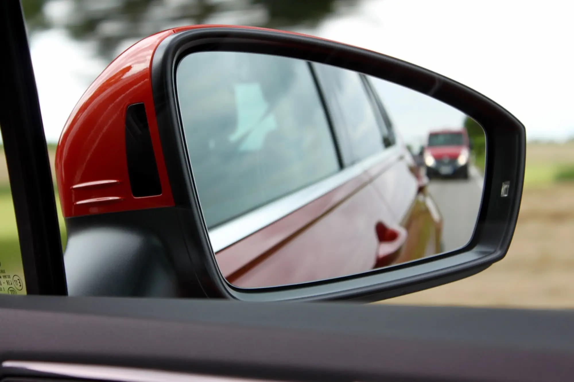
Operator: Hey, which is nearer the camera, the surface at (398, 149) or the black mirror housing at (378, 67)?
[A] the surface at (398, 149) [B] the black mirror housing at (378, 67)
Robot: [B] the black mirror housing at (378, 67)
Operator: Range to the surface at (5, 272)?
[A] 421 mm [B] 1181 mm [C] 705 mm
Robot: [A] 421 mm
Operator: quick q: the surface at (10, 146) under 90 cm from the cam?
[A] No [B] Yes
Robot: [B] Yes
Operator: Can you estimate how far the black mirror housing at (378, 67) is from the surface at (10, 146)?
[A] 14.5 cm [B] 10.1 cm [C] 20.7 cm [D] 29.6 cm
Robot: [C] 20.7 cm
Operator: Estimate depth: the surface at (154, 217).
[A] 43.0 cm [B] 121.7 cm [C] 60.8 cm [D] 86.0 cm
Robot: [A] 43.0 cm
